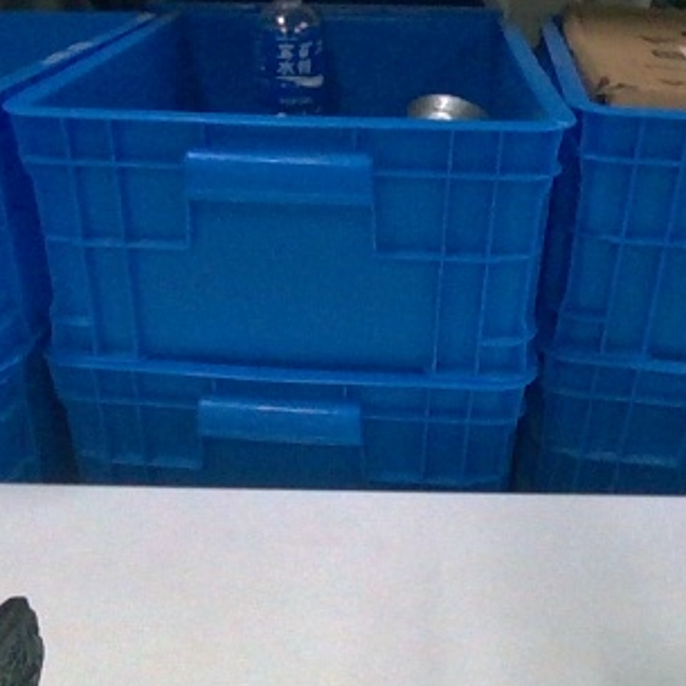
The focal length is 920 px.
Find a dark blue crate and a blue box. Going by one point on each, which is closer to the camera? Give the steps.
Dark blue crate: at (192, 426), depth ~ 60.8 cm
Blue box: at (367, 237), depth ~ 53.1 cm
Compare the depths: 53.1 < 60.8
Closer to the camera: blue box
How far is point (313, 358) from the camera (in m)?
0.579
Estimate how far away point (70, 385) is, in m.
0.600
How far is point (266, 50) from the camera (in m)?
0.799
